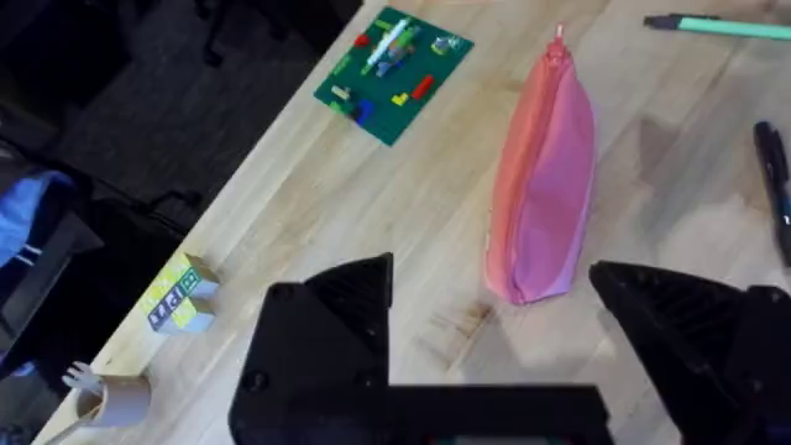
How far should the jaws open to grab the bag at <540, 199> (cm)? approx. 8.3 centimeters
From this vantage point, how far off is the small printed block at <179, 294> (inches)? approx. 22.1 inches
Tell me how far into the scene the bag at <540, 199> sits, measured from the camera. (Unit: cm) approx. 36.1 centimeters
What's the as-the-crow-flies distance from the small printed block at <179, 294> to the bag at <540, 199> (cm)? approx. 44.6 centimeters
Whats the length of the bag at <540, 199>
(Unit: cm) approx. 23.4 centimeters
